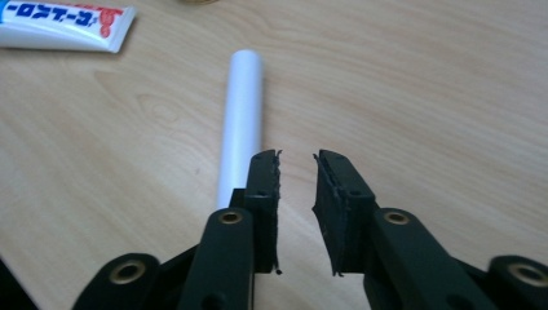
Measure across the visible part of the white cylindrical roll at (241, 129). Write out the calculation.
Actual size ~ 2.3 cm
Endpoints: (224, 128), (260, 132)
Apparent size = sqrt((260 - 224)**2 + (132 - 128)**2) = 36 px
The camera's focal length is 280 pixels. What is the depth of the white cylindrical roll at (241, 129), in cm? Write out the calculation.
Depth = focal length * actual size / apparent size = 280 * 2.3 / 36 = 17.9 cm
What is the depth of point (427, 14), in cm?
23.6
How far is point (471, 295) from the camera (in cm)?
4.8
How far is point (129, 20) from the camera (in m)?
0.26
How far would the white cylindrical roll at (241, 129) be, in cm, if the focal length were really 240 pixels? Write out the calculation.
Depth = focal length * actual size / apparent size = 240 * 2.3 / 36 = 15.3 cm
